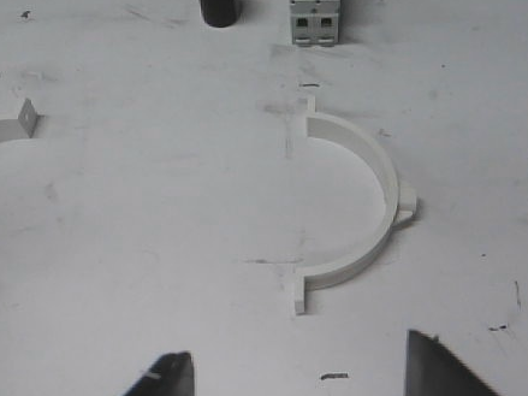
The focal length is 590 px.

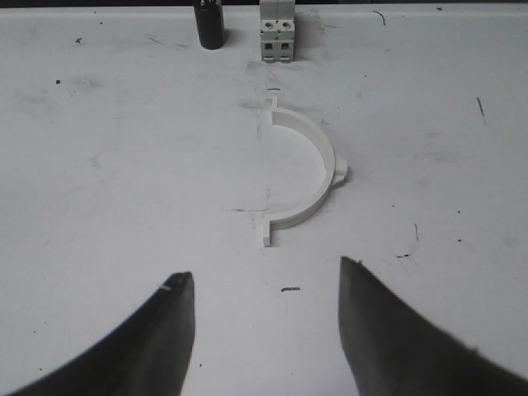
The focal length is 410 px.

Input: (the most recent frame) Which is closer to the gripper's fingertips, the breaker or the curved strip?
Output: the curved strip
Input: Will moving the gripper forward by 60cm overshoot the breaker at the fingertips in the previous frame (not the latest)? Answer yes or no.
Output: yes
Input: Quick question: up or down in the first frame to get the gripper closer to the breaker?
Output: up
